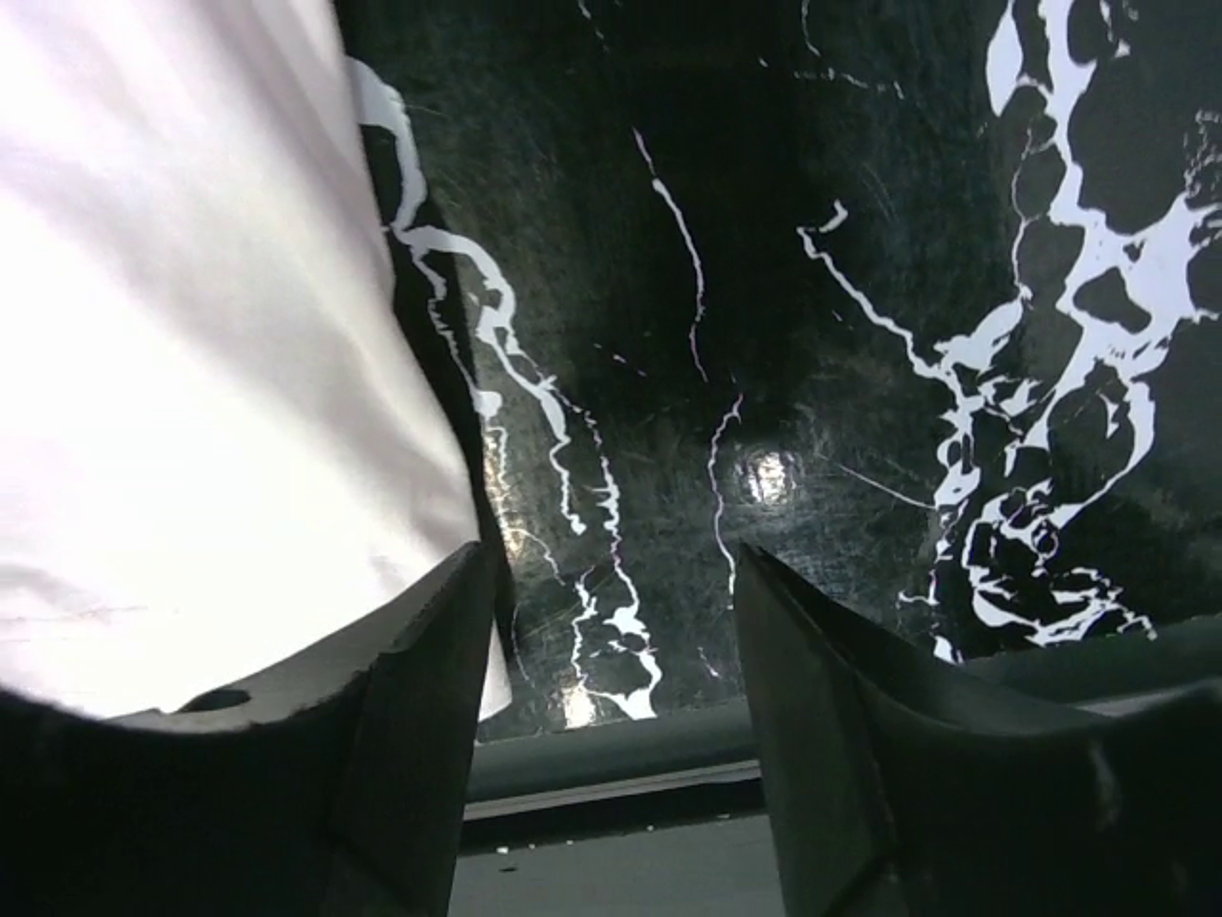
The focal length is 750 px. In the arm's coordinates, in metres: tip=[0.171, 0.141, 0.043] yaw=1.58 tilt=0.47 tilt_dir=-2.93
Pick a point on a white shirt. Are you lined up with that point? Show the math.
White shirt: pixel (193, 344)
Going straight down, the gripper lands at: (626, 485)
Gap right in the image ≈ -0.090 m
Gap up in the image ≈ 0.040 m
Image right, in the arm's axes = (cos(yaw), sin(yaw)) = (cos(1.58), sin(1.58)) = (-0.009, 1.000)
Image up, in the arm's axes = (-sin(yaw), cos(yaw)) = (-1.000, -0.009)
Move = gap right · image right + gap up · image up = -0.090 · (-0.009, 1.000) + 0.040 · (-1.000, -0.009) = (-0.039, -0.090) m
Goal = tip + move = (0.171, 0.141) + (-0.039, -0.090) = (0.132, 0.051) m
Length of the move = √((-0.039)² + (-0.090)²) = 0.098 m
Lined up (within 0.02 m)? 0.098 ≥ 0.02, so no
